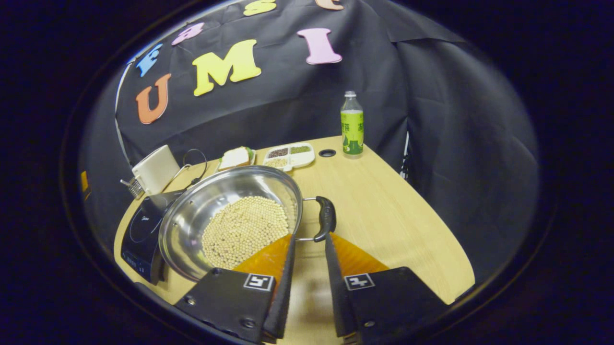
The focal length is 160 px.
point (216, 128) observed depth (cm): 63.2
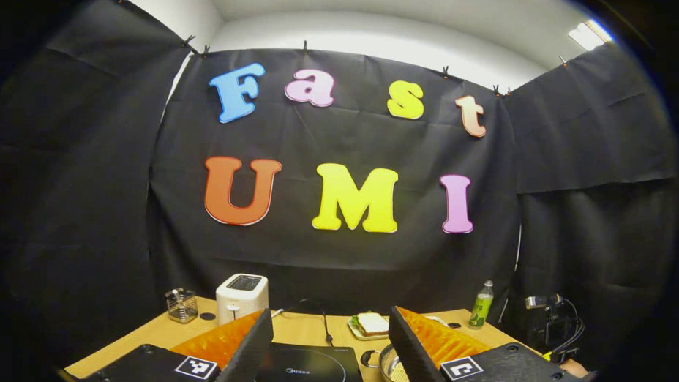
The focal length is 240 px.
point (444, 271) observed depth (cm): 87.1
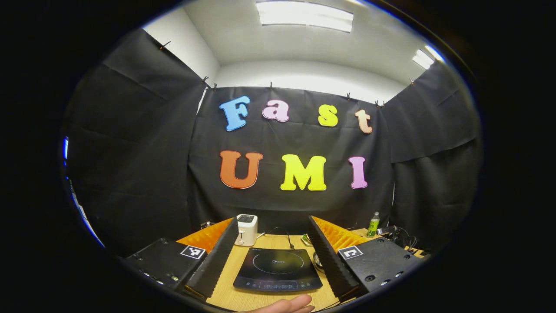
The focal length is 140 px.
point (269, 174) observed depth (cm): 97.5
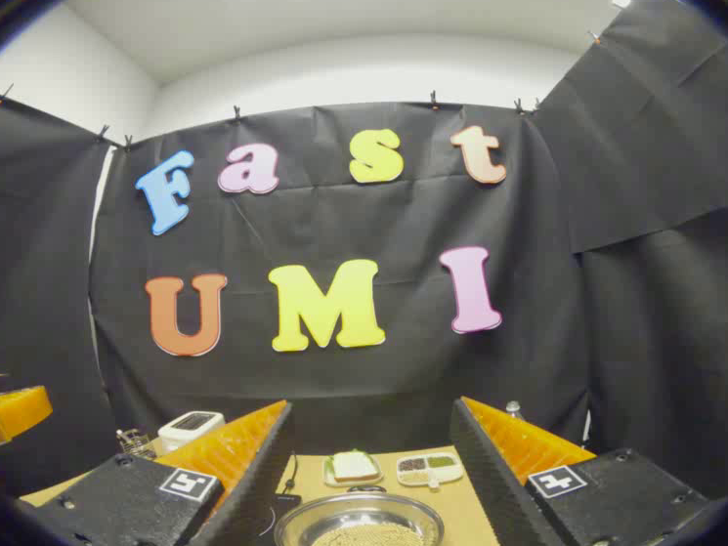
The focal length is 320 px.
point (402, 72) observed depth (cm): 165.7
